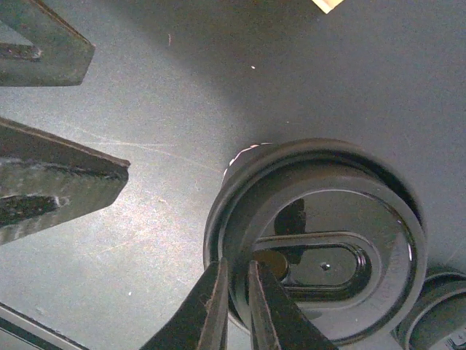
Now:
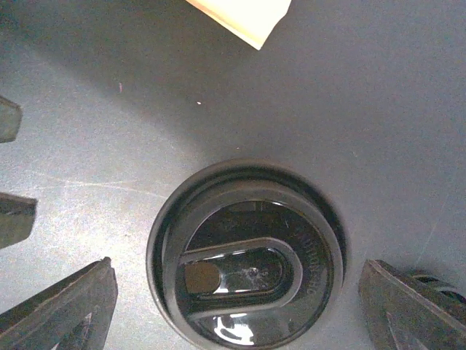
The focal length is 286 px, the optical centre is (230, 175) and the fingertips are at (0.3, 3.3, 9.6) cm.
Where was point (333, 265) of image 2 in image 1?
[416, 268]
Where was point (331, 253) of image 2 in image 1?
[417, 256]
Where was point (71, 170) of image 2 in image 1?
[108, 127]
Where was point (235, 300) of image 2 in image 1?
[301, 293]
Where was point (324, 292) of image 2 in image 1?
[399, 295]
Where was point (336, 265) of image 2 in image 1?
[419, 269]
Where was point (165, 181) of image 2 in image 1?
[206, 150]
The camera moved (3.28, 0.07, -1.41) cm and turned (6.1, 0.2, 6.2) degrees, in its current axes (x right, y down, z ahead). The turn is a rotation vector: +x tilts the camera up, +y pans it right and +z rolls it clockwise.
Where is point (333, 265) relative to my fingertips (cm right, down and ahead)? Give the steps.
In image 1: (416, 268)
Lens distortion: small
Corrected for the turn = (416, 268) rotated by (-6.1, -0.2, -6.2) degrees = (433, 281)
Parallax in x = 433 - 333 = 100 px
Pixels from centre = 433 - 230 = 203 px
Depth = (focal length * move right - pixels from centre * move ahead) / parallax = (286 * 3.28 - 203 * (-1.41)) / 100 = (938.08 - (-286.23)) / 100 = 1224.31 / 100 = 12.2 cm
Right of the camera = (x - centre x) * depth / focal length = (333 - 230) * 12.2 / 286 = 4.4 cm
Down from the camera = (y - centre y) * depth / focal length = (265 - 175) * 12.2 / 286 = 3.8 cm
From the fingertips = (right, down, depth) - fingertips = (4.4, 3.8, 12.2) - (0.3, 3.3, 9.6) = (4.1, 0.5, 2.6) cm
Would the fingertips close on that exact spot? no
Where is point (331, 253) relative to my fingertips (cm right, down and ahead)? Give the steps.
In image 1: (417, 256)
Lens distortion: small
Corrected for the turn = (417, 256) rotated by (-6.1, -0.2, -6.2) degrees = (431, 268)
Parallax in x = 431 - 331 = 100 px
Pixels from centre = 431 - 230 = 201 px
Depth = (focal length * move right - pixels from centre * move ahead) / parallax = (286 * 3.28 - 201 * (-1.41)) / 100 = (938.08 - (-283.41)) / 100 = 1221.49 / 100 = 12.2 cm
Right of the camera = (x - centre x) * depth / focal length = (331 - 230) * 12.2 / 286 = 4.3 cm
Down from the camera = (y - centre y) * depth / focal length = (253 - 175) * 12.2 / 286 = 3.3 cm
From the fingertips = (right, down, depth) - fingertips = (4.3, 3.3, 12.2) - (0.3, 3.3, 9.6) = (4.0, 0.0, 2.6) cm
Would the fingertips close on that exact spot? no
